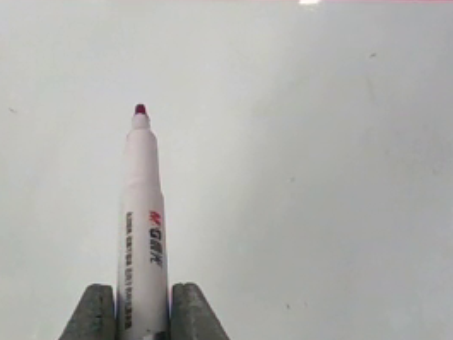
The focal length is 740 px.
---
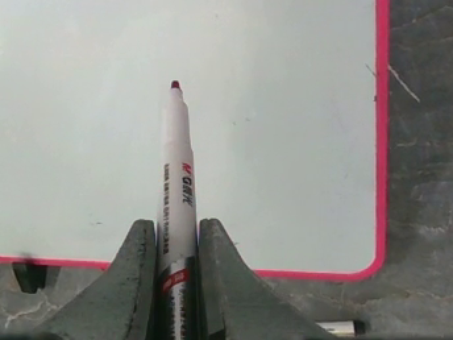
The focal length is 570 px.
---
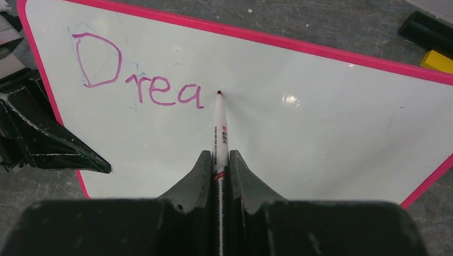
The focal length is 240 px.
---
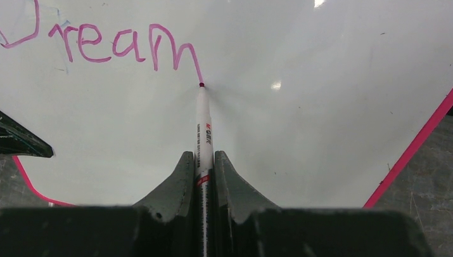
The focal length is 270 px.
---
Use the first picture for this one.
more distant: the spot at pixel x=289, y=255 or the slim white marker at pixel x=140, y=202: the spot at pixel x=289, y=255
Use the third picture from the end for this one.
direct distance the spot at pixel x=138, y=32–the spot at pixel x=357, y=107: 0.126 metres
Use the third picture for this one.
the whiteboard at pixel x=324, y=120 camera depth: 0.185 metres
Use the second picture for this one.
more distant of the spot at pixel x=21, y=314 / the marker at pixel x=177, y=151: the spot at pixel x=21, y=314
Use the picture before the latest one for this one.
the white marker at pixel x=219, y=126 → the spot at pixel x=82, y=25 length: 0.135 metres
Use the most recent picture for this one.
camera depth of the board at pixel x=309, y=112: 0.188 metres
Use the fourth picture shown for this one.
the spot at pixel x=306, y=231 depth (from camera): 0.033 metres
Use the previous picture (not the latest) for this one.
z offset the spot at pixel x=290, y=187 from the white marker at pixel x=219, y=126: 0.084 metres
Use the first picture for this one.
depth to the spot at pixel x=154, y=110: 0.321 metres
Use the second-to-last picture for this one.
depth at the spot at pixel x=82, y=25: 0.182 metres
